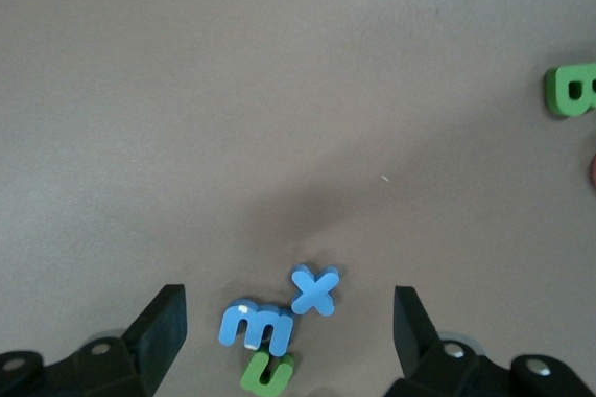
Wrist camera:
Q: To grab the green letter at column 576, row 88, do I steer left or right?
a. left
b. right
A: b.
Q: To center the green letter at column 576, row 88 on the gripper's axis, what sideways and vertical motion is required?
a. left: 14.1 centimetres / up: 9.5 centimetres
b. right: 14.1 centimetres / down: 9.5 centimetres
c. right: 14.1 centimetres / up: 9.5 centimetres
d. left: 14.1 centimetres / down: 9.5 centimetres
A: c.
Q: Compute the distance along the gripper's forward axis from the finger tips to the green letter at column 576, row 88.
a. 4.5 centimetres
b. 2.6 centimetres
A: a.
